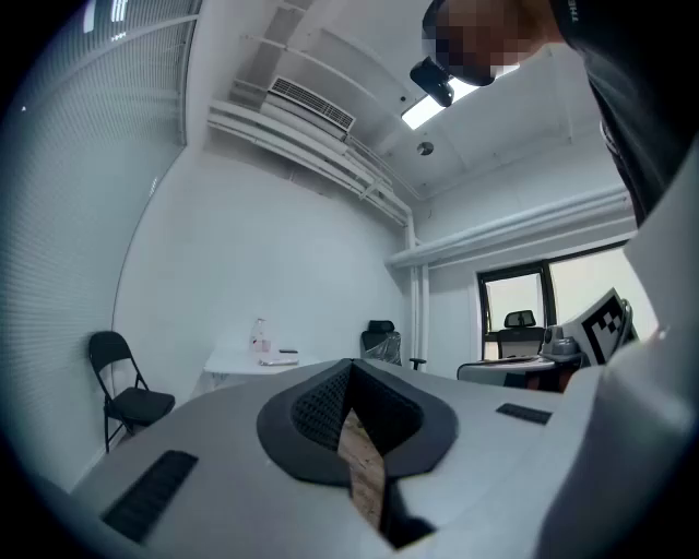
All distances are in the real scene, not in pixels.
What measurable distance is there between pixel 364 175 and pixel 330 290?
4.879 feet

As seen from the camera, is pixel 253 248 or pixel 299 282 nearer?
pixel 253 248

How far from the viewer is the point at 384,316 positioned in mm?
2408

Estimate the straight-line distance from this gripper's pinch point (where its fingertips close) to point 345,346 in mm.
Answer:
1951

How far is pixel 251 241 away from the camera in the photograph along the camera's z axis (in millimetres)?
1452

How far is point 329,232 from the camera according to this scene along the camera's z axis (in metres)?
2.040

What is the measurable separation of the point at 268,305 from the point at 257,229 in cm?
76.3

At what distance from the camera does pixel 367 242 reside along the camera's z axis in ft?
8.009

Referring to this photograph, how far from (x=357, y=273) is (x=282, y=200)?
4.300 feet

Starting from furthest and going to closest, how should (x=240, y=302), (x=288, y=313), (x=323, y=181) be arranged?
1. (x=323, y=181)
2. (x=288, y=313)
3. (x=240, y=302)

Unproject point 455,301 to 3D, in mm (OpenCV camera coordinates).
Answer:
(1441, 313, 2023)

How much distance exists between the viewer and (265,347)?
4.381 feet

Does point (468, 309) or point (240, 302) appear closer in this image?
point (240, 302)

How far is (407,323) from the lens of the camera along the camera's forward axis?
7.990ft

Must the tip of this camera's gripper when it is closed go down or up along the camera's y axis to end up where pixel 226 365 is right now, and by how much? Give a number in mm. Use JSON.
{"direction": "down", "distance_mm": 474}

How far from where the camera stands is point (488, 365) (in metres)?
0.132

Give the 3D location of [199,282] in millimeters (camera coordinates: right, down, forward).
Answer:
(-1283, 27, 1113)

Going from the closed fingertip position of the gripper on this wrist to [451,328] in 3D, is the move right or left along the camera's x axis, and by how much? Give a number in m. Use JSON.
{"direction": "right", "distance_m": 1.351}

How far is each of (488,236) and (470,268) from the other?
57.7 cm

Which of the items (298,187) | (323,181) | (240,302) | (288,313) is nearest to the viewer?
(240,302)

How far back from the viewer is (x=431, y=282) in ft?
7.667

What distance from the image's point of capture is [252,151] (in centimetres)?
153.9

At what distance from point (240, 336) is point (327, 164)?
6.699 ft

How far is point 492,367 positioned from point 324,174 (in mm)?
2232

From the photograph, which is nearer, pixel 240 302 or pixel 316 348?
pixel 240 302

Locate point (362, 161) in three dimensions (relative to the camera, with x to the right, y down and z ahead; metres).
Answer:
(0.147, -1.512, 1.844)

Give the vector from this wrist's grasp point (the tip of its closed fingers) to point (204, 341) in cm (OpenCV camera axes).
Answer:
(-121.9, 46.5, 95.0)
